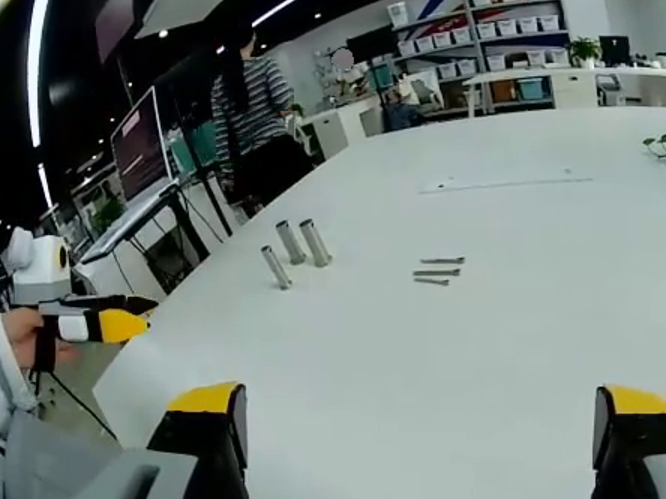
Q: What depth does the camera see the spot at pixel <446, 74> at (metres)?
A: 4.469 m
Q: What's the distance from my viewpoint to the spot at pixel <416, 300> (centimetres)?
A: 30.8 cm
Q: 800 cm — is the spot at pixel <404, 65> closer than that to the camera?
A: yes
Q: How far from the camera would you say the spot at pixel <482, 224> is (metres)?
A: 0.375 m
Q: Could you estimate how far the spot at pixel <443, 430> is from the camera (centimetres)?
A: 18.2 cm
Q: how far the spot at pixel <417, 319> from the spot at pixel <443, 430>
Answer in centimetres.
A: 11.8 cm
